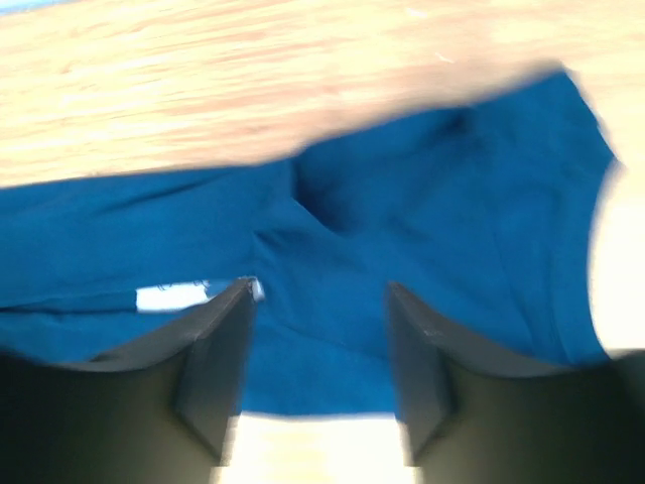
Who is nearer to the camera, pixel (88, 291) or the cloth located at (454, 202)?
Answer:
The cloth located at (454, 202).
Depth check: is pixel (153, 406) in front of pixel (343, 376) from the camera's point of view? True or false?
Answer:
True.
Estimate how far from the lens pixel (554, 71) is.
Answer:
260 mm.
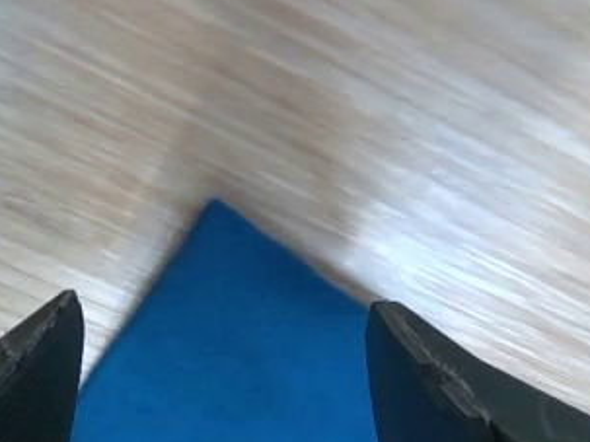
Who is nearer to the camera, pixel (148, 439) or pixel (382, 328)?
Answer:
Pixel (382, 328).
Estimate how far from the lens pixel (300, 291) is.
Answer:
173 mm.
